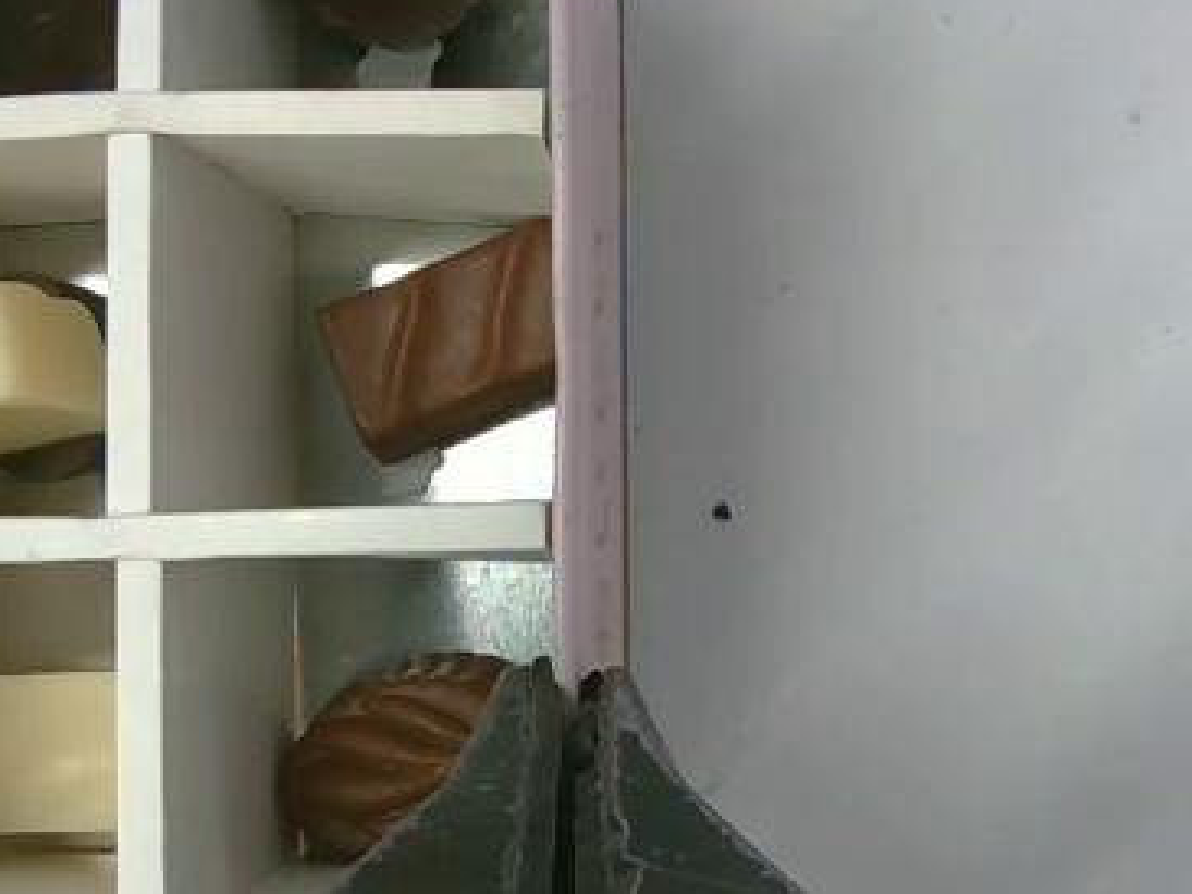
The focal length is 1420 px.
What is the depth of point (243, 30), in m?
0.168
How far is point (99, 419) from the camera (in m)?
0.171
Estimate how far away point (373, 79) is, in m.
0.189
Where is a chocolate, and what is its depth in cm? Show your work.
Pixel: (442, 337)
Edge pixels: (427, 264), (493, 424)
Size in pixels = √((493 − 427)² + (424 − 264)²) = 173 px
Actual size ≈ 2.1 cm
Depth = focal length × actual size ÷ size in pixels = 1420 × 2.1 ÷ 173 = 17.2 cm
